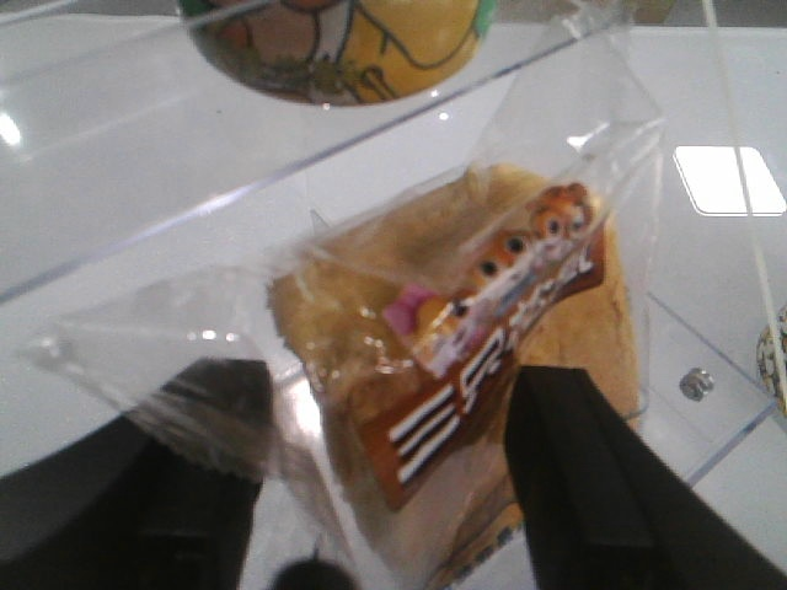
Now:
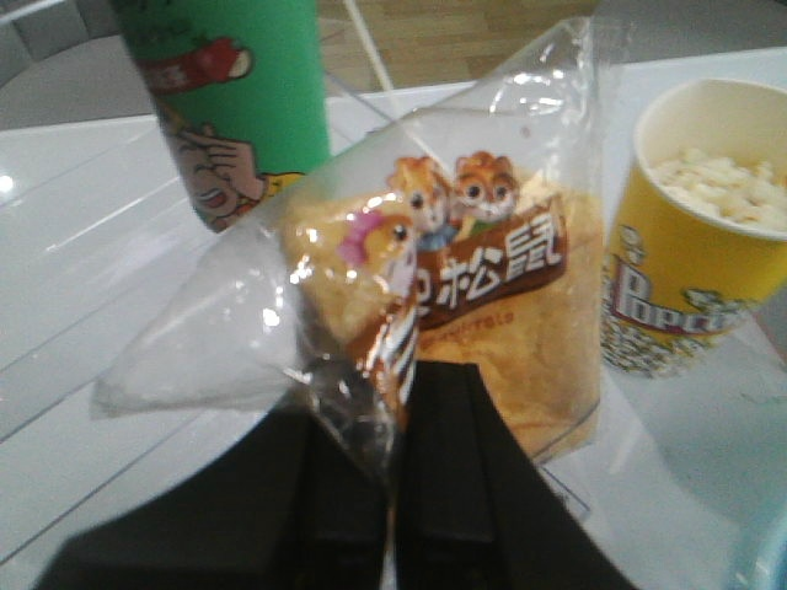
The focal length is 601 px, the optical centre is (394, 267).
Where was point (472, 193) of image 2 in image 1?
moved
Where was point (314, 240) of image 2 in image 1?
moved
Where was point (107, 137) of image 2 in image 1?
[120, 36]
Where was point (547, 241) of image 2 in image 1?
moved
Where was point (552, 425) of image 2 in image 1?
moved
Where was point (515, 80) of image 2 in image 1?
moved
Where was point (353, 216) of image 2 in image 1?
moved
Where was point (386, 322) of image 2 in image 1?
moved
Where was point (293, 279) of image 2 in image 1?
moved
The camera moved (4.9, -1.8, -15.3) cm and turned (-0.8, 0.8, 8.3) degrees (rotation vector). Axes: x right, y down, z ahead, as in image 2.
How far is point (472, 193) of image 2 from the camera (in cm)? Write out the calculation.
In image 1: it moved, so can't triangulate
Depth by eye ≈ 11.4 cm
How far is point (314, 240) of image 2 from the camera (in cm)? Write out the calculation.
In image 1: it moved, so can't triangulate
Depth by eye ≈ 10.4 cm
